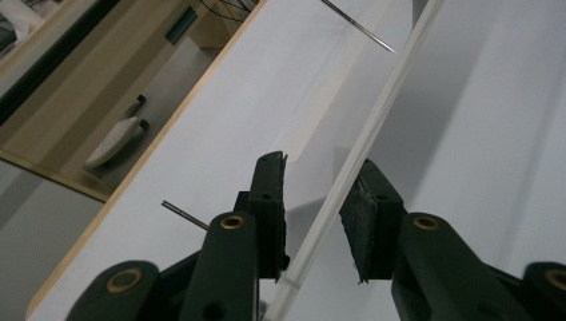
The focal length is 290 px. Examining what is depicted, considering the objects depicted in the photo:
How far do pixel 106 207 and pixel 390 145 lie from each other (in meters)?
0.451

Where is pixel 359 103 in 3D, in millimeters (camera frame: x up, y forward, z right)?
(59, 301, 79)

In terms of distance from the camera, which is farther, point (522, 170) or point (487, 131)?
point (487, 131)

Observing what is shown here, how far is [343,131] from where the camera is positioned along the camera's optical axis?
293mm

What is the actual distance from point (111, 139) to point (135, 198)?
1.557 metres

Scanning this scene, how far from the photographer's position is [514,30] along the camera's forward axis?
25.9cm

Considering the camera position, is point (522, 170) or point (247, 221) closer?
point (247, 221)

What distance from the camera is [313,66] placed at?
0.372 m

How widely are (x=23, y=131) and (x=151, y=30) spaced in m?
0.667

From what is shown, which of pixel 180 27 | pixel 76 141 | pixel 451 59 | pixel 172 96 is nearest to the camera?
pixel 451 59

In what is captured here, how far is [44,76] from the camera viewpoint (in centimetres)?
84.4

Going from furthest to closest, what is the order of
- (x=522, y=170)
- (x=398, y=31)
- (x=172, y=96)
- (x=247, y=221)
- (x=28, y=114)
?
(x=172, y=96)
(x=28, y=114)
(x=398, y=31)
(x=522, y=170)
(x=247, y=221)

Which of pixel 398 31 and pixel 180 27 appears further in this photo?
pixel 180 27

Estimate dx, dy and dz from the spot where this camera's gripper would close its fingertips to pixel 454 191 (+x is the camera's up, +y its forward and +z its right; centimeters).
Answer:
(-1.6, 10.1, 11.8)

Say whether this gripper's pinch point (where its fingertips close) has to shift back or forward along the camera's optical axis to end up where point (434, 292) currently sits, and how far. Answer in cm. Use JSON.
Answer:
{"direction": "back", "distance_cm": 6.0}

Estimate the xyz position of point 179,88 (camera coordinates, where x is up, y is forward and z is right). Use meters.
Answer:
(0.466, 1.881, -0.676)

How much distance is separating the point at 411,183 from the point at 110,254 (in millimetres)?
372

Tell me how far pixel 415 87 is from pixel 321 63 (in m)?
0.131

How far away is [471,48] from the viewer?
0.269 meters

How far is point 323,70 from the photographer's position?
1.173ft

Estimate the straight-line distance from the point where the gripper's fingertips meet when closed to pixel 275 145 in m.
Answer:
0.221

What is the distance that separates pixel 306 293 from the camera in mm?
229

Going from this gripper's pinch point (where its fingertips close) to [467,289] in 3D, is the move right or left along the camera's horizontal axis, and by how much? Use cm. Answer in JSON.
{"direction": "right", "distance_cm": 2.3}

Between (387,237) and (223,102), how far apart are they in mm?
387

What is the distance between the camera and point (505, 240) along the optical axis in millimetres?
186

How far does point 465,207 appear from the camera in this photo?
206 millimetres

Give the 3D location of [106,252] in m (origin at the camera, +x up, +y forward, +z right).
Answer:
(-0.121, 0.381, -0.235)
